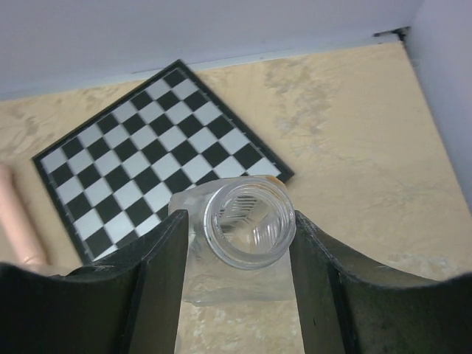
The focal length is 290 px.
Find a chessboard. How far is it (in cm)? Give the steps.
Position in the image: (169, 138)
Edge pixels: (56, 209), (238, 118)
Span in pixels = sqrt((238 - 56)**2 + (209 - 118)**2) = 203 px
Actual span ~ 31.8 cm
Depth = focal length * actual span / span in pixels = 290 * 31.8 / 203 = 45.4 cm
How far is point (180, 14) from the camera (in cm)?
48.5
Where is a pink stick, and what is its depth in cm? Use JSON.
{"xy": [18, 228], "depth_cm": 43.0}
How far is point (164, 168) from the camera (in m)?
0.45
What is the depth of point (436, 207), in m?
0.39
